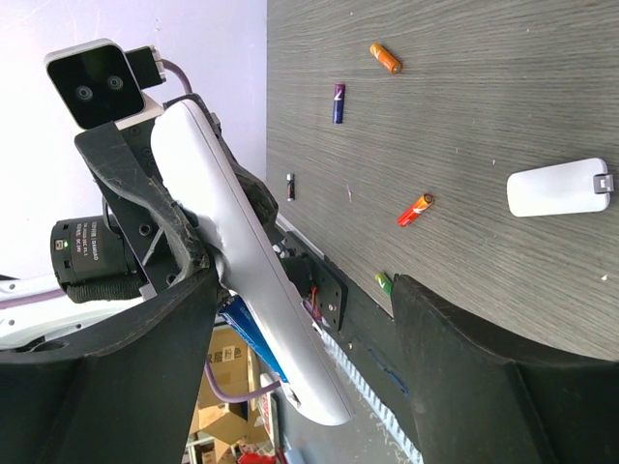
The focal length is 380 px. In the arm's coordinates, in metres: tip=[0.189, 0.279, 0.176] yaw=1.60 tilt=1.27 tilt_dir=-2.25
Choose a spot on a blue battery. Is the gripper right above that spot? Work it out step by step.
Blue battery: at (248, 333)
Spot straight below the gripper: (571, 243)
Gap right in the image ≈ -0.002 m
Gap up in the image ≈ -0.021 m
Image right, in the arm's axes = (cos(yaw), sin(yaw)) = (cos(1.60), sin(1.60)) = (-0.029, 1.000)
Image up, in the arm's axes = (-sin(yaw), cos(yaw)) = (-1.000, -0.029)
Move = gap right × image right + gap up × image up = -0.002 × (-0.029, 1.000) + (-0.021) × (-1.000, -0.029) = (0.021, -0.001) m
New position = tip + move = (0.189, 0.279) + (0.021, -0.001) = (0.210, 0.278) m
Length of the move = √(0.021² + (-0.001)²) = 0.021 m
Lined up (within 0.02 m)? 0.021 ≥ 0.02, so no
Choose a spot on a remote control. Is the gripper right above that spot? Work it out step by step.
Remote control: at (242, 260)
Spot straight below the gripper: (571, 243)
Gap right in the image ≈ 0.005 m, ignoring height (the point only appears left of the landing spot because of the viewpoint)
Gap up in the image ≈ 0.011 m, ignoring height (the point only appears below the landing spot because of the viewpoint)
Image right, in the arm's axes = (cos(yaw), sin(yaw)) = (cos(1.60), sin(1.60)) = (-0.029, 1.000)
Image up, in the arm's axes = (-sin(yaw), cos(yaw)) = (-1.000, -0.029)
Move = gap right × image right + gap up × image up = 0.005 × (-0.029, 1.000) + 0.011 × (-1.000, -0.029) = (-0.011, 0.005) m
New position = tip + move = (0.189, 0.279) + (-0.011, 0.005) = (0.178, 0.284) m
Length of the move = √((-0.011)² + 0.005²) = 0.012 m
Lined up (within 0.02 m)? 0.012 < 0.02, so yes
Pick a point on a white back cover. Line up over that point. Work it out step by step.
White back cover: at (562, 188)
Spot straight below the gripper: (571, 243)
Gap right in the image ≈ -0.005 m
Gap up in the image ≈ 0.030 m
Image right, in the arm's axes = (cos(yaw), sin(yaw)) = (cos(1.60), sin(1.60)) = (-0.029, 1.000)
Image up, in the arm's axes = (-sin(yaw), cos(yaw)) = (-1.000, -0.029)
Move = gap right × image right + gap up × image up = -0.005 × (-0.029, 1.000) + 0.030 × (-1.000, -0.029) = (-0.030, -0.006) m
New position = tip + move = (0.189, 0.279) + (-0.030, -0.006) = (0.159, 0.273) m
Length of the move = √((-0.030)² + (-0.006)²) = 0.031 m
Lined up before the move (within 0.02 m)? 0.031 ≥ 0.02, so no
